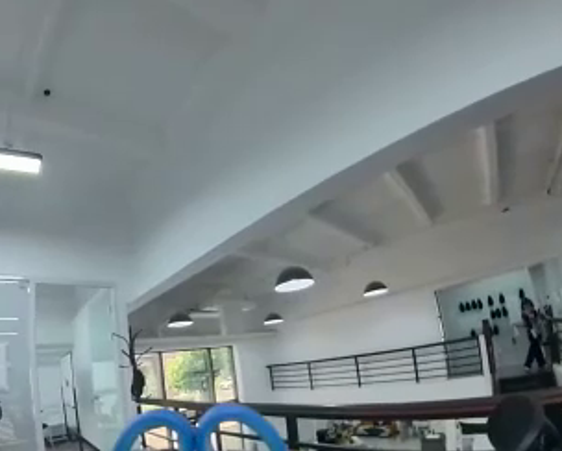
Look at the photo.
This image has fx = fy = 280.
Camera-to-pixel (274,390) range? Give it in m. Maybe 7.65m.
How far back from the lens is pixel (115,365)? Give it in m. The depth is 2.44m.
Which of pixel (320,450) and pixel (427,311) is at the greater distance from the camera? Pixel (427,311) is more distant.
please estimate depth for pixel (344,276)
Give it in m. Somewhere near 7.51m.
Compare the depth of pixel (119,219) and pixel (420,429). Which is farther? The more distant is pixel (420,429).
